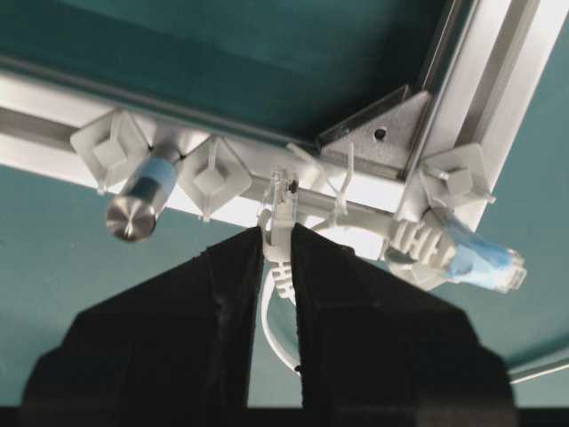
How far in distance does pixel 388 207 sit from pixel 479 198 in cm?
2.9

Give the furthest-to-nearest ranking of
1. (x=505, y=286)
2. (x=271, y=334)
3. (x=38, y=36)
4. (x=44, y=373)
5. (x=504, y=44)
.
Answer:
(x=271, y=334), (x=38, y=36), (x=504, y=44), (x=505, y=286), (x=44, y=373)

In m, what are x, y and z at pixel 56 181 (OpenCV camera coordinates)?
(-0.086, -0.015, 0.221)

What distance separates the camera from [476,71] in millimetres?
180

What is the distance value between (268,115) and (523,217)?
0.361 feet

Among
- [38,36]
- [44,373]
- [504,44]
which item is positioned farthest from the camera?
[38,36]

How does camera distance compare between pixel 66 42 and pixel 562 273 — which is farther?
pixel 562 273

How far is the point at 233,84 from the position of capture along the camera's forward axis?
0.21 metres

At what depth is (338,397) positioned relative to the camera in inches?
2.67

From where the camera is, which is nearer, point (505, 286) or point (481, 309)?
point (505, 286)

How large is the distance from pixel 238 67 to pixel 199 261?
11.5cm

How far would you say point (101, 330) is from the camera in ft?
0.26

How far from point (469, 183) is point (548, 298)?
97 millimetres

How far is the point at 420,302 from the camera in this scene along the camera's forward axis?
0.09m

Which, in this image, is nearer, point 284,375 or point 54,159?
point 54,159

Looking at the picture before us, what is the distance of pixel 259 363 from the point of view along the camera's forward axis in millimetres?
250

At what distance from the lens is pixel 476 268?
15.6cm

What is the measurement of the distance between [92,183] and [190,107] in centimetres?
4.5

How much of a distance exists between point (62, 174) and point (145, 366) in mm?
133

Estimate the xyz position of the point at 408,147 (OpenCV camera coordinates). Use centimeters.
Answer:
(4.3, -2.5, 19.4)

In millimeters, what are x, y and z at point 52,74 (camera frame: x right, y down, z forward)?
(-77, -49, 194)

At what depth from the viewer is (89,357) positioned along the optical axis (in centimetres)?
7.2

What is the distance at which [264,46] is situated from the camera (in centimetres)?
20.6
